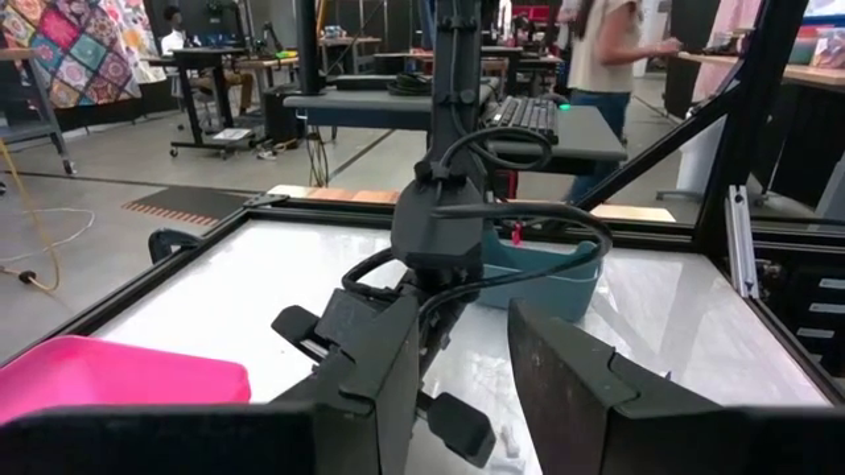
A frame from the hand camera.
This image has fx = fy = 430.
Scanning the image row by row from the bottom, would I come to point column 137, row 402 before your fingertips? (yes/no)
Yes.
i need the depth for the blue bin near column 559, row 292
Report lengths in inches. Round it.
18 inches.
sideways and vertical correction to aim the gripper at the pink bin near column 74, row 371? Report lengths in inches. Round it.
12 inches to the left, 7 inches down.
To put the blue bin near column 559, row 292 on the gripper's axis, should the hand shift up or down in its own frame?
Down.
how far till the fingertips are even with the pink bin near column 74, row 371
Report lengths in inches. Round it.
8 inches.
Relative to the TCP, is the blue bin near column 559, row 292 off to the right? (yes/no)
Yes.
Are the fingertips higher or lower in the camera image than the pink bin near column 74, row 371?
Higher.
